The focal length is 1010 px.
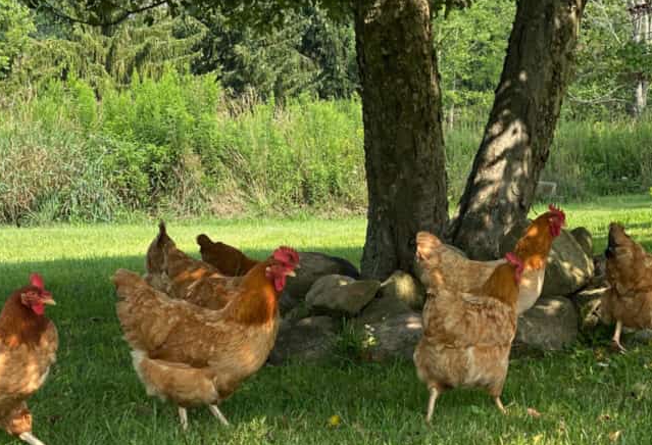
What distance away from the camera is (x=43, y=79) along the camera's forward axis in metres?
32.5

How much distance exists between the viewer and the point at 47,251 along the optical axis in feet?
48.0

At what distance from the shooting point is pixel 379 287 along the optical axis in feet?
24.7

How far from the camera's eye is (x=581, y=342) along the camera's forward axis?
7.52 metres

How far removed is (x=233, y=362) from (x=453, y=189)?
56.4 ft

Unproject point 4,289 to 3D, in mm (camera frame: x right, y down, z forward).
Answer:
(-3398, 709, 10547)

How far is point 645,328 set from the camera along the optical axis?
23.5 ft

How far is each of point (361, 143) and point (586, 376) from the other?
50.1 feet

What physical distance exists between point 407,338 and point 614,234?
1638 mm

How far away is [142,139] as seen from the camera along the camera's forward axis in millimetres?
20532

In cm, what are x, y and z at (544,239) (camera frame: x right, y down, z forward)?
(148, 11, 697)

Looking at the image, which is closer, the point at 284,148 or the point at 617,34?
the point at 284,148

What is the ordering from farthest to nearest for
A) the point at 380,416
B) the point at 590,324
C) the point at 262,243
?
the point at 262,243, the point at 590,324, the point at 380,416

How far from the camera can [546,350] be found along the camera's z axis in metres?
7.16

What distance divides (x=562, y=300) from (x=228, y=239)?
29.1 ft

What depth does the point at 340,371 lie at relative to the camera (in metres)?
6.63

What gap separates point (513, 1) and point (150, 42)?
13.6 metres

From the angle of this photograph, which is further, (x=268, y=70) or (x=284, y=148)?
(x=268, y=70)

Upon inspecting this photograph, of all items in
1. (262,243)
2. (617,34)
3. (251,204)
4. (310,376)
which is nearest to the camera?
(310,376)

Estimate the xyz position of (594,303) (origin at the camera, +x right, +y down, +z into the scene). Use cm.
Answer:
(201, 61, 776)

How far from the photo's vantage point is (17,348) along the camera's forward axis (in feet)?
15.4

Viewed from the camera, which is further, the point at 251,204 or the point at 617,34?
the point at 617,34

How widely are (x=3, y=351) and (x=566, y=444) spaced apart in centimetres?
268
